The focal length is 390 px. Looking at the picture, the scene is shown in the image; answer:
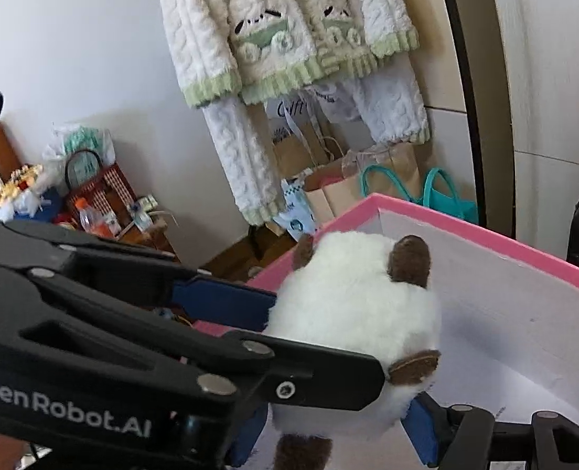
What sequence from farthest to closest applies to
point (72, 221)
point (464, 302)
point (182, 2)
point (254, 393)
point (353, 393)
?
point (72, 221)
point (182, 2)
point (464, 302)
point (353, 393)
point (254, 393)

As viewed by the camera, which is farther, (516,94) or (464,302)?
(516,94)

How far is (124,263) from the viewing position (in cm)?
14.7

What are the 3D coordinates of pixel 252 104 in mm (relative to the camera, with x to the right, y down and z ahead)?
(-88, -298, 851)

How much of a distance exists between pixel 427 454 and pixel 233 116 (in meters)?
0.844

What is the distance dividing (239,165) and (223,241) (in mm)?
714

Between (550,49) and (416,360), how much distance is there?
2.517 feet

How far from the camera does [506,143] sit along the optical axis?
0.923 m

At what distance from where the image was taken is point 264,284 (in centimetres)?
23.3

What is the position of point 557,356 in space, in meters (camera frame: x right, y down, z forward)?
(0.155, 0.065, 0.180)

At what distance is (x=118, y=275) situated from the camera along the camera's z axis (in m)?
0.146

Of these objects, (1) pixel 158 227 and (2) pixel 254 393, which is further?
(1) pixel 158 227

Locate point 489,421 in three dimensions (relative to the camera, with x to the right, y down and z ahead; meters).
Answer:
(0.049, 0.045, 0.079)

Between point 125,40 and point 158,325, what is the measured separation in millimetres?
1394

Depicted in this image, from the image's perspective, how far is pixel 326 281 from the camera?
0.409 ft

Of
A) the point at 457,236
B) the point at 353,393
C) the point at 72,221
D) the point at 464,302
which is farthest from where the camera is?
the point at 72,221

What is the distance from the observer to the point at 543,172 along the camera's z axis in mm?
735

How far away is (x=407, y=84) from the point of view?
97.5 cm

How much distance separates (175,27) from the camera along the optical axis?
2.312 feet

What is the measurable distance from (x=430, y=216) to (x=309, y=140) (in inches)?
49.08

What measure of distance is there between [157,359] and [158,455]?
18 mm

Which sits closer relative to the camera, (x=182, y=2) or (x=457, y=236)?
(x=457, y=236)

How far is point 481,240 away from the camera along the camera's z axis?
0.647 ft
